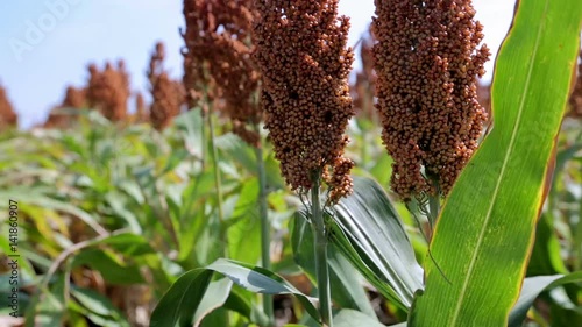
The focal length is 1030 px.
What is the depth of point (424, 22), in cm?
133.9
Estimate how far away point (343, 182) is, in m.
1.37
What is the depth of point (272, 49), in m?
1.36
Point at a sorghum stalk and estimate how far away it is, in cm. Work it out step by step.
Location: (264, 225)
Endpoints: (257, 125), (271, 325)
Apparent span = sqrt((271 - 257)^2 + (325 - 125)^2) = 200 px
Physical span ≈ 33.8 cm
Depth = focal length * physical span / apparent span = 1030 * 33.8 / 200 = 174.1 cm
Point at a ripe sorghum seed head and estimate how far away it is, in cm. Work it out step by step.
Location: (163, 91)
Endpoints: (158, 42), (167, 126)
Apparent span = sqrt((167 - 158)^2 + (126 - 42)^2) = 84 px
Physical span ≈ 21.4 cm
Depth = focal length * physical span / apparent span = 1030 * 21.4 / 84 = 262.4 cm
